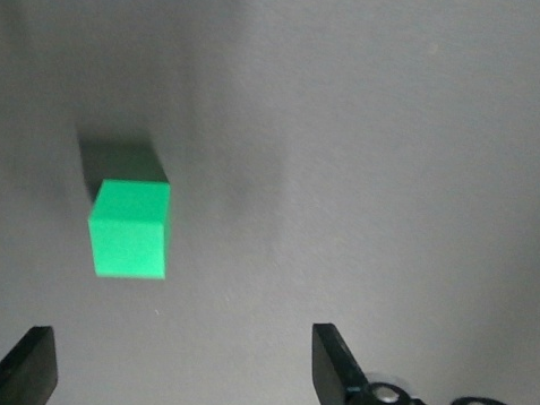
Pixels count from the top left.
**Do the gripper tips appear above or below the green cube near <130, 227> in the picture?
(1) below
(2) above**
1

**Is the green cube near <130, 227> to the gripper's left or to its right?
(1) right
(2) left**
2

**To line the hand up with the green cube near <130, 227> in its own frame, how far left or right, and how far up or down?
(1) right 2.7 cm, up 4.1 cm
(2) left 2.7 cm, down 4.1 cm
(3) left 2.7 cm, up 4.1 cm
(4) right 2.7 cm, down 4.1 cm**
3

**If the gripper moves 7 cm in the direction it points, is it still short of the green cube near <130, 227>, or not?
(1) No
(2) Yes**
1

